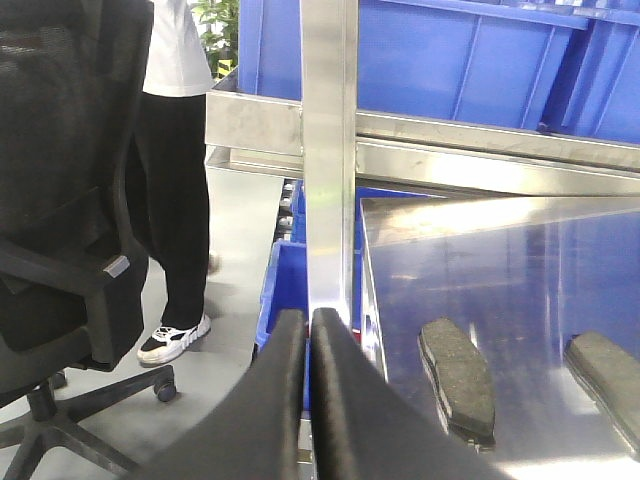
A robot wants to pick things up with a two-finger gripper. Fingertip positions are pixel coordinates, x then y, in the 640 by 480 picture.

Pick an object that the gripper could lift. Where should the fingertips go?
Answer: [[412, 374], [500, 373]]

